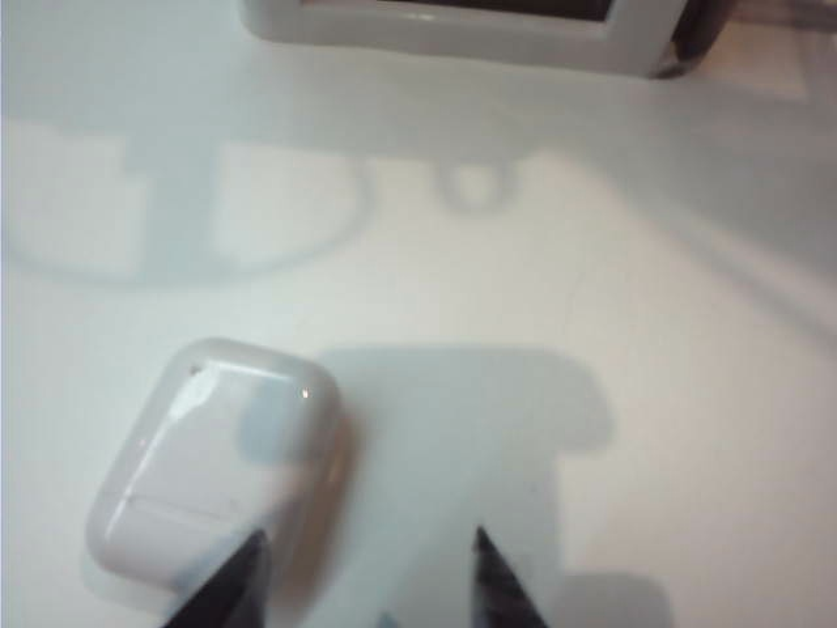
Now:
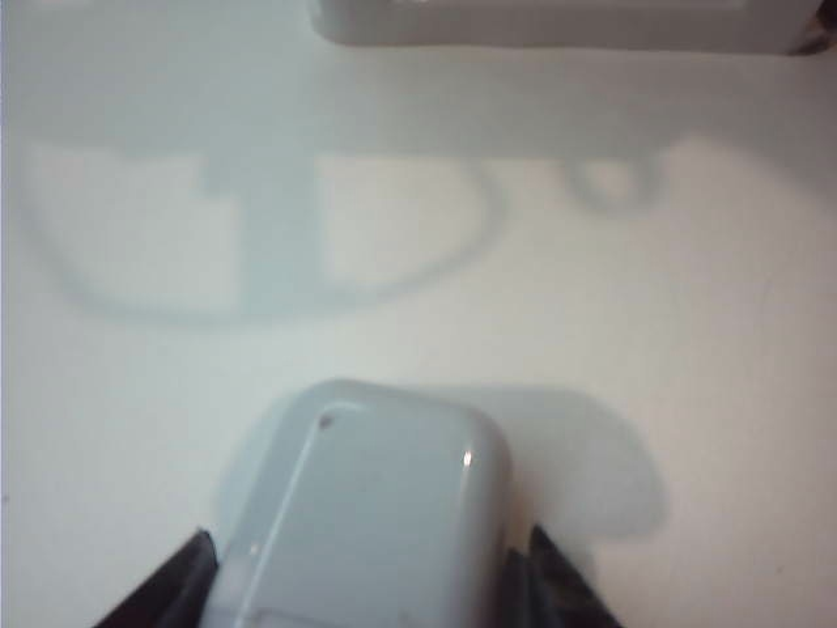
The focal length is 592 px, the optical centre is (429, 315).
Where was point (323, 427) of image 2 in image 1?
[193, 373]
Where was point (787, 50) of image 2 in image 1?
[648, 74]
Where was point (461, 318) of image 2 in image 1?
[331, 292]
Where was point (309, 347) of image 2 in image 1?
[205, 308]
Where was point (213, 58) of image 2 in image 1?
[151, 46]
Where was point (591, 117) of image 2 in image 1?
[470, 125]
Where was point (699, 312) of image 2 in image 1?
[519, 299]
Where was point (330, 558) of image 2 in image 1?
[185, 464]
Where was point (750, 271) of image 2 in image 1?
[567, 268]
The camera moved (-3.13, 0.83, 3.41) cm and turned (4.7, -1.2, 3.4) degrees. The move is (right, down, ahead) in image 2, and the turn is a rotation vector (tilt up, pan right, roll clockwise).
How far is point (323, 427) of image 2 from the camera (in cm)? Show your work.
Same point in image 1: (193, 373)
Lens distortion: small
With the camera's turn undone = (193, 373) rotated by (-4.7, 1.2, -3.4) degrees = (210, 436)
Disparity in x = 210 - 323 = -113 px
Pixels from centre = 210 - 429 = -219 px
Depth = (focal length × move right - pixels from centre × move ahead) / disparity = (592 × (-3.13) - (-219) × 3.41) / (-113) = (-1852.96 - (-746.79)) / (-113) = -1106.17 / (-113) = 9.8 cm
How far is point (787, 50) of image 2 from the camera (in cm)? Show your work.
Same point in image 1: (648, 74)
Lens distortion: small
With the camera's turn undone = (648, 74) rotated by (-4.7, 1.2, -3.4) degrees = (642, 115)
Disparity in x = 642 - 787 = -145 px
Pixels from centre = 642 - 429 = 213 px
Depth = (focal length × move right - pixels from centre × move ahead) / disparity = (592 × (-3.13) - 213 × 3.41) / (-145) = (-1852.96 - 726.33) / (-145) = -2579.29 / (-145) = 17.8 cm
